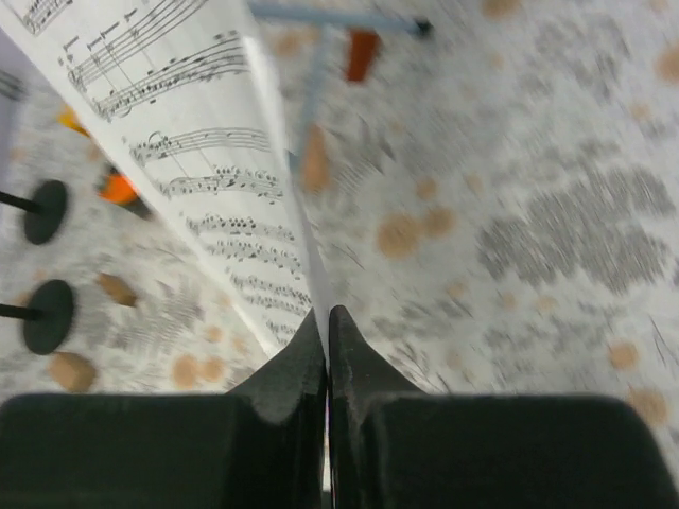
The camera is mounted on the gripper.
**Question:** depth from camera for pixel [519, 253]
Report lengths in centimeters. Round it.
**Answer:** 40 cm

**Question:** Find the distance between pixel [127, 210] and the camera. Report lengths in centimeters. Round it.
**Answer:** 64 cm

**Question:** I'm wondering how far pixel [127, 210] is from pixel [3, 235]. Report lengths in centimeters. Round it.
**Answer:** 30 cm

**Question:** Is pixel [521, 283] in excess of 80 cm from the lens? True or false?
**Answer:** false

